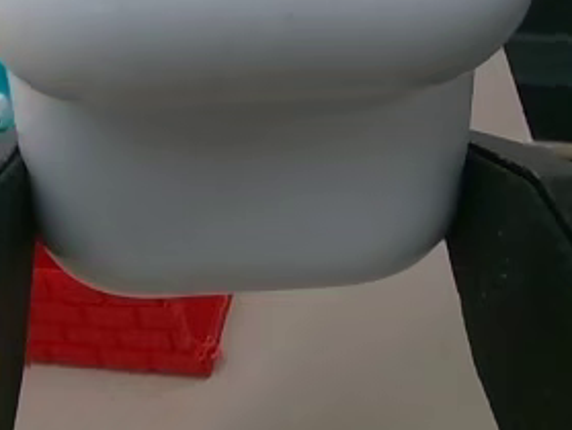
**Question:** Is the rounded white plastic earbud case at (253, 80) less than 30 mm away from where the picture was taken?
**Answer:** No

**Question:** Depth order question: does the surface at (42, 218) come after the surface at (101, 385) going away from the camera?
**Answer:** No

**Question:** Compute the depth of the surface at (454, 175) in camera coordinates. Roughly is fine. Tell me briefly.
**Answer:** 90 mm from the camera.

**Question:** Camera distance of the surface at (136, 130)? Roughly is fine. Tell me briefly.
**Answer:** About 81 mm from the camera.

